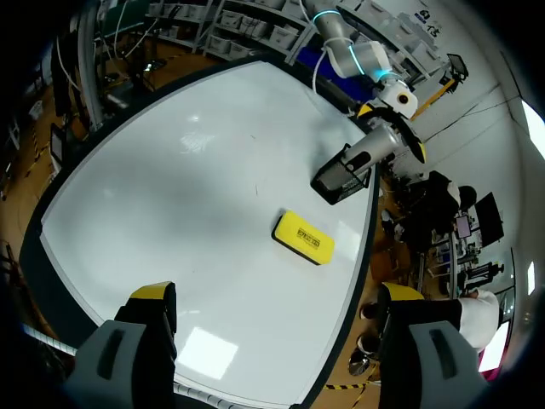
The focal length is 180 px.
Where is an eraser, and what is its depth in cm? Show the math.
Location: (303, 238)
Edge pixels: (296, 253), (313, 226)
Span in pixels = √((313 − 296)² + (253 − 226)²) = 32 px
Physical span ≈ 5.4 cm
Depth = focal length × physical span / span in pixels = 180 × 5.4 / 32 = 30.4 cm
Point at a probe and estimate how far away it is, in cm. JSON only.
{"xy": [374, 151], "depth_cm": 25.9}
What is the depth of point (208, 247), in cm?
24.2
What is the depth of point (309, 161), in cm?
40.1
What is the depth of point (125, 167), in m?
0.218
